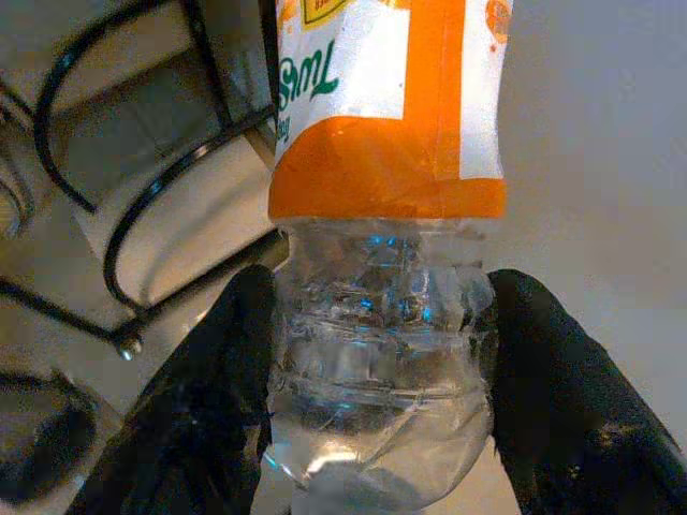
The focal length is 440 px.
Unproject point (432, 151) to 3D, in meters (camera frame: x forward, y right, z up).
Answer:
(0.071, 0.014, 0.017)

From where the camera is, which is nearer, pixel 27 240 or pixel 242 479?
pixel 242 479

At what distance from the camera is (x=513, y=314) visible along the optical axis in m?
0.077

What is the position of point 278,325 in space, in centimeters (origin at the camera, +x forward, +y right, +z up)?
(8.3, -1.3, -1.4)

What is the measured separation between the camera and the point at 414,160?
7.1cm

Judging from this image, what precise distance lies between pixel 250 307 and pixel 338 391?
22mm

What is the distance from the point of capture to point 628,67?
20.9 centimetres

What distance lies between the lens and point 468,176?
0.237 feet

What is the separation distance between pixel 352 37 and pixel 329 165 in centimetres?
2.2

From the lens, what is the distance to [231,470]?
67 mm

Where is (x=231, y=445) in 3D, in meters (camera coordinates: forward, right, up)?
(0.066, -0.017, -0.030)

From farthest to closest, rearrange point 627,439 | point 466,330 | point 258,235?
point 258,235 > point 466,330 > point 627,439

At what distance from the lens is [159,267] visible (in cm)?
68.0

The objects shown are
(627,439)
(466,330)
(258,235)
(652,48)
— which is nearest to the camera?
(627,439)

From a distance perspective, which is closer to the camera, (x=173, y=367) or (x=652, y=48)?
(x=173, y=367)

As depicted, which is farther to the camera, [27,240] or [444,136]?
[27,240]

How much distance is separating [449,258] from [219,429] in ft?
0.152

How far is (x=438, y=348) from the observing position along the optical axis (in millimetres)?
77

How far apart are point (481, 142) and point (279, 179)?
36mm

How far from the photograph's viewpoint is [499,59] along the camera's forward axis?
0.075 meters

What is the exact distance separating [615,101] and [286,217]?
221 millimetres

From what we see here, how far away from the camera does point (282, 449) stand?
8.4 cm

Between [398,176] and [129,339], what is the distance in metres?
0.707
